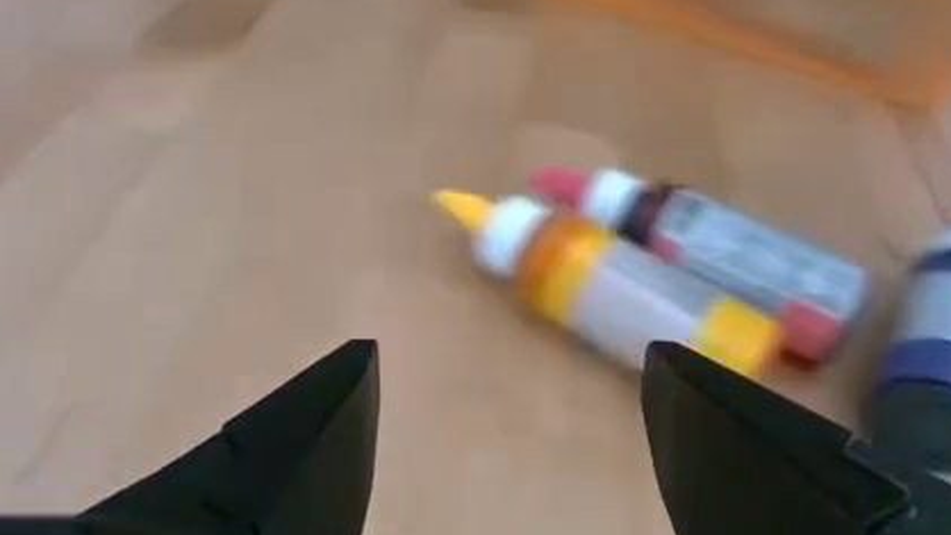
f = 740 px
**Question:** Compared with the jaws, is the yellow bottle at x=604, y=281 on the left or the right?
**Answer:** I'd say right.

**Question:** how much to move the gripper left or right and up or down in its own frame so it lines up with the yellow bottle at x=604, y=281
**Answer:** It's 40 mm right and 34 mm down in the gripper's frame.

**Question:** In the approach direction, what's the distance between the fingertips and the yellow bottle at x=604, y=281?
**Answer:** That'd be 118 mm.

